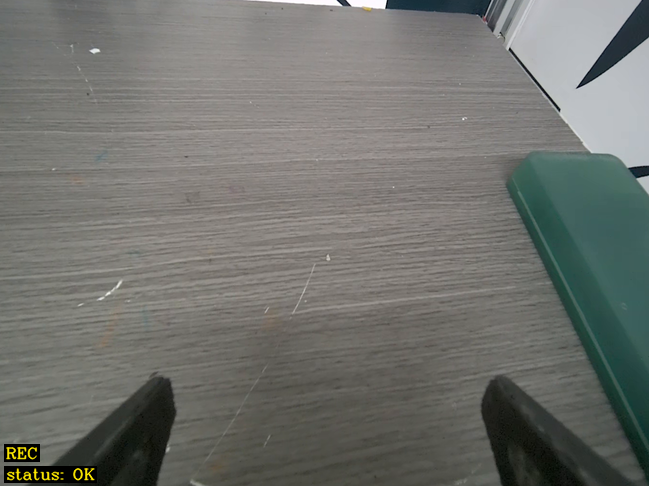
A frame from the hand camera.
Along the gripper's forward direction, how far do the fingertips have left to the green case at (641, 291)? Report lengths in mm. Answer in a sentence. In the gripper's forward direction, the gap from the tips to the green case at (641, 291) measures 62 millimeters.
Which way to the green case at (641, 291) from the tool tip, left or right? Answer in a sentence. Measured against the claw, the green case at (641, 291) lies right.
